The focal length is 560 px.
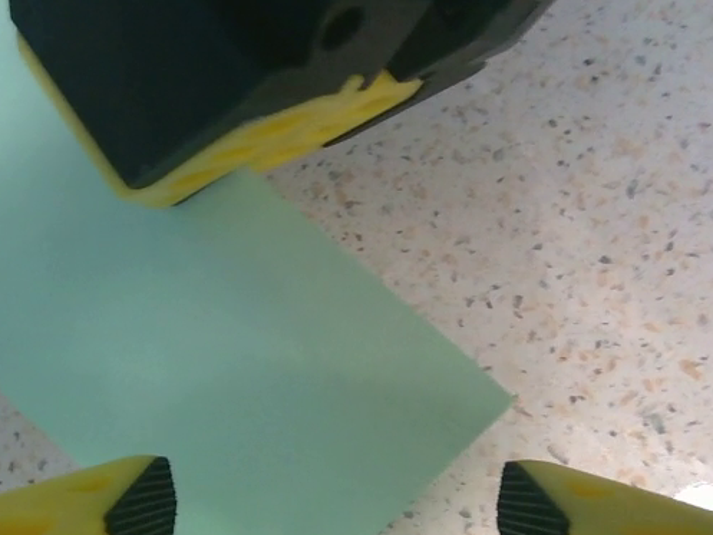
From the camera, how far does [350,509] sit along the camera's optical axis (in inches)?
5.20

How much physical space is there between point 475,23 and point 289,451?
0.097 meters

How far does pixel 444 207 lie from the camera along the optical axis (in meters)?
0.155

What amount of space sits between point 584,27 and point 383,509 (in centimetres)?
14.3

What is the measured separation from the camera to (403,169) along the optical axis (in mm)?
157

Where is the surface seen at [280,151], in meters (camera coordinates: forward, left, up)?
(0.109, 0.015, 0.023)

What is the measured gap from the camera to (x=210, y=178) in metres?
0.105

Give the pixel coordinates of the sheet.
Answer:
(157, 324)

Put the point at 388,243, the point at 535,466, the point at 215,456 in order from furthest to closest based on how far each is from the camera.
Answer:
1. the point at 388,243
2. the point at 215,456
3. the point at 535,466

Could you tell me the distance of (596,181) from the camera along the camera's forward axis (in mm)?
156

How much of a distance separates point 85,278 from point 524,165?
4.80 inches

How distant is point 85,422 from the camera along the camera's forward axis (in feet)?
0.458

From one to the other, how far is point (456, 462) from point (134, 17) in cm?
12.2

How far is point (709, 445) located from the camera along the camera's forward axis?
144 millimetres

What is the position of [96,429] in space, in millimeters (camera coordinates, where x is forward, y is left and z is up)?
(138, 67, -42)

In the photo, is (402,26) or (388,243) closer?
(402,26)

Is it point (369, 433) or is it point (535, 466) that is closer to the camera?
point (535, 466)

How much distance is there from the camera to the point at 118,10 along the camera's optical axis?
7.1cm
